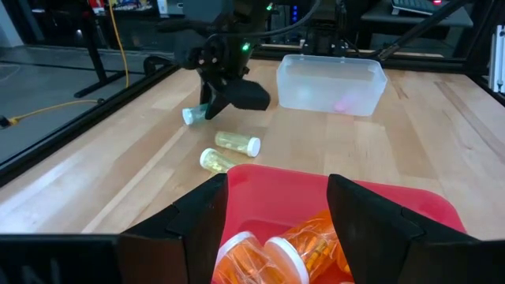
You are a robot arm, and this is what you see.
What's the planar correction from the current tool axis to the orange bottle located at [304, 251]?
right: 2.7 cm, down: 8.5 cm

Gripper needs to go left or right to reach the yellow vial located at [245, 144]?
left

Gripper-frame vertical error to the white cap located at [281, 251]?
down: 8.0 cm

How much lateral travel brings the tool tip in line with the white cap located at [281, 251]?
right: 0.9 cm

